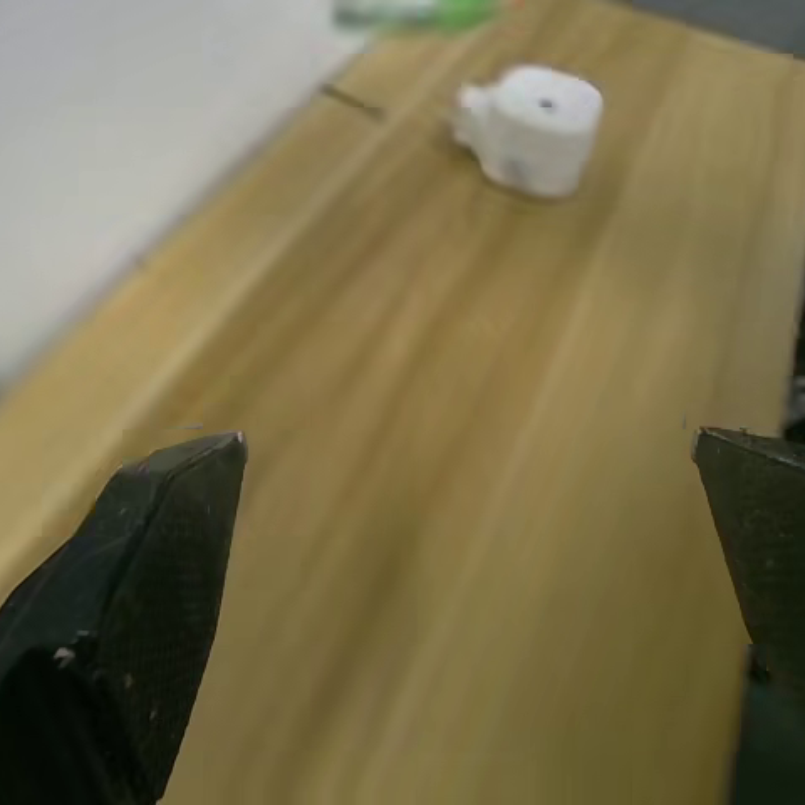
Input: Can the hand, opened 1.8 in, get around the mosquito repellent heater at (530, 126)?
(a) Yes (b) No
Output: (b) No
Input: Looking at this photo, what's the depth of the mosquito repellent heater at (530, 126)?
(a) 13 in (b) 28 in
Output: (a) 13 in
